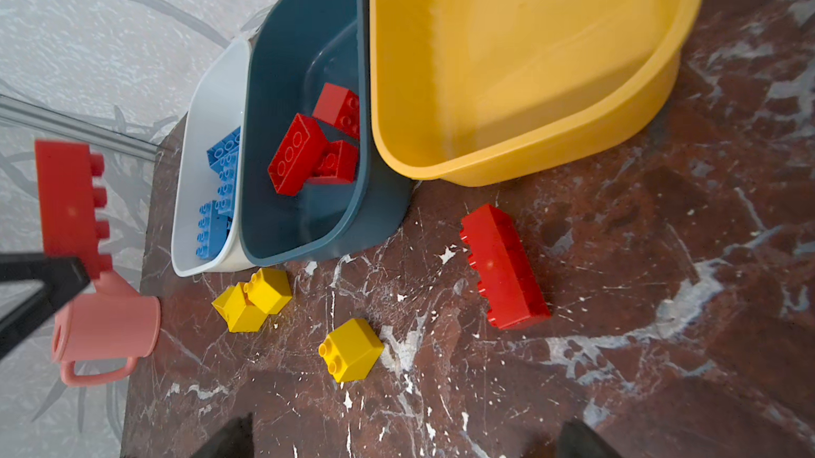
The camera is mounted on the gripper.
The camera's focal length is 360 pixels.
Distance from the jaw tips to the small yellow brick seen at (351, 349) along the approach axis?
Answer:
Looks like 13.9cm.
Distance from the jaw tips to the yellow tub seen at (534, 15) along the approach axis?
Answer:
Looks like 20.9cm.
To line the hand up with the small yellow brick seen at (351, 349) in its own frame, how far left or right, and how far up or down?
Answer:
You'd move 3.9cm to the left and 10.5cm down.
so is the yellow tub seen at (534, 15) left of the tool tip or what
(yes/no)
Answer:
no
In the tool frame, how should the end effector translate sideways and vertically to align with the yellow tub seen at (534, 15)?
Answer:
Shift 8.6cm to the right and 10.3cm up.
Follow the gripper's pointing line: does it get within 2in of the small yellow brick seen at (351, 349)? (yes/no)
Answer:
no
